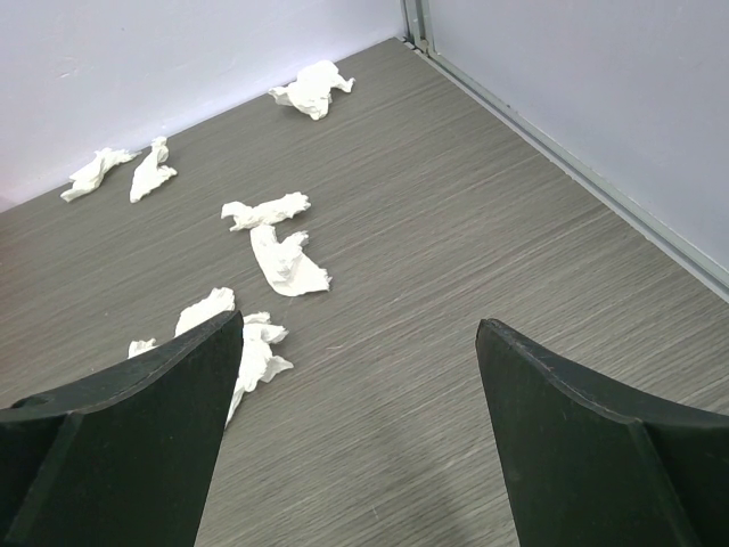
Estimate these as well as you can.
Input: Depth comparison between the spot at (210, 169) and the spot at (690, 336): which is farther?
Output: spot at (210, 169)
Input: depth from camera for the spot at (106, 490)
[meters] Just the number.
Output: 0.073
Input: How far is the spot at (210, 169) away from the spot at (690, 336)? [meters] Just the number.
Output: 0.478
